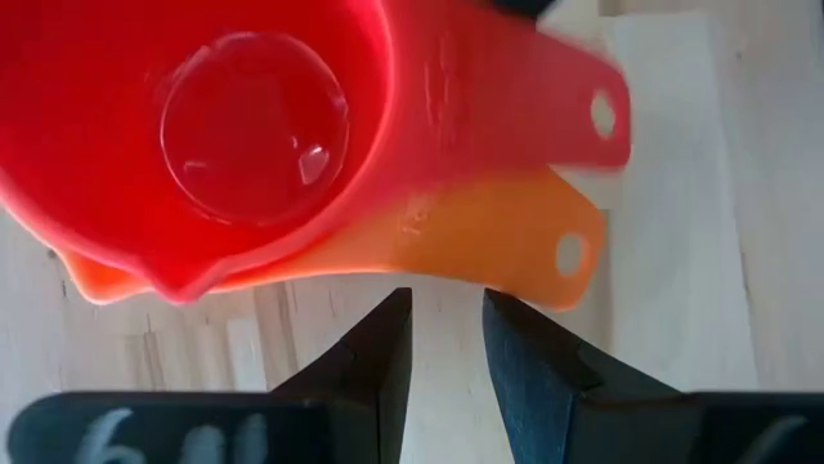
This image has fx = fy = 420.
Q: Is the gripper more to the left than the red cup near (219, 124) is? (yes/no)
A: No
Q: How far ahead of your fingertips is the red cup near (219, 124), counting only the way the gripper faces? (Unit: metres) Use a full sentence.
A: Along the gripper's pointing direction, the red cup near (219, 124) lies ahead of the fingertips by 0.030 m.
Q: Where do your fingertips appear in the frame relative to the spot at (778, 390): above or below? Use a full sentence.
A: The fingertips appear above the spot at (778, 390) in the frame.
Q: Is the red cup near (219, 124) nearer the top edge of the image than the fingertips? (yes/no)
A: Yes.
